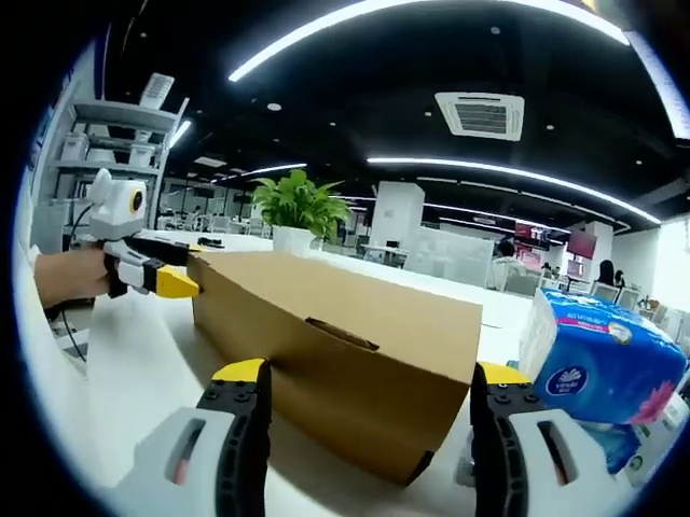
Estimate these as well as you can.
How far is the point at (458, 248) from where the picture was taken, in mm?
1117 mm
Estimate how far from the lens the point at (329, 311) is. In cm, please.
12.1 cm
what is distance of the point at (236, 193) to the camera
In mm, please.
4975 mm
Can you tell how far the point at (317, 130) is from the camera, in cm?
334.1 cm
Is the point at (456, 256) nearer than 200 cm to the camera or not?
yes
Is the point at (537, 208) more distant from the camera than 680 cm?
no
